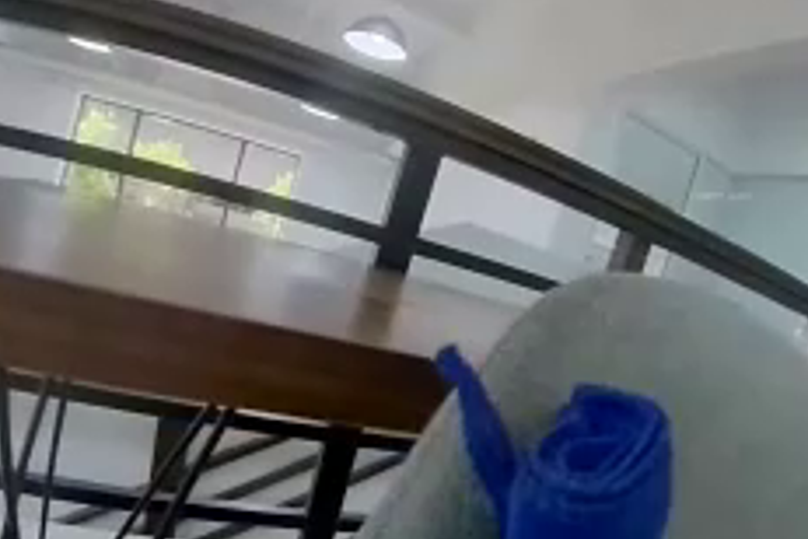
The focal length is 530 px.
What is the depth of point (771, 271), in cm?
124.1
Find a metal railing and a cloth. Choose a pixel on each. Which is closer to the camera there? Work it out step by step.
Metal railing: at (40, 19), depth ≈ 55.2 cm
Cloth: at (582, 498), depth ≈ 11.7 cm
Depths: 11.7 < 55.2
Answer: cloth
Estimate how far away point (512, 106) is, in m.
4.250
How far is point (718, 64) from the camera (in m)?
2.396
